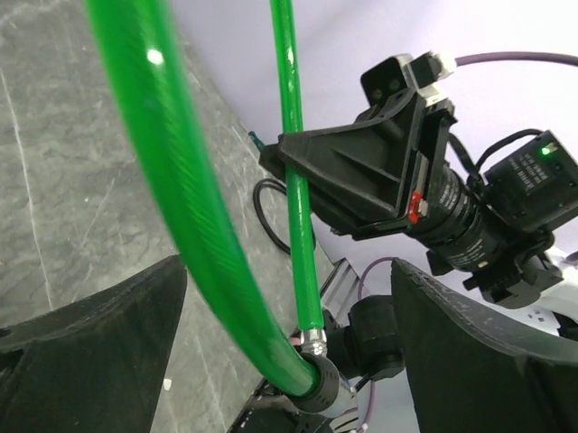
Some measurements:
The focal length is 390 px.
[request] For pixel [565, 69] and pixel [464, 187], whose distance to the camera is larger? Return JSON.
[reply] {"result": "pixel [565, 69]"}
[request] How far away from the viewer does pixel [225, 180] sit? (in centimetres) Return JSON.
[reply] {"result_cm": 57.5}
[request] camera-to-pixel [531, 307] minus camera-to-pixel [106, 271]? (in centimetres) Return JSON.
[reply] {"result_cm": 9.8}
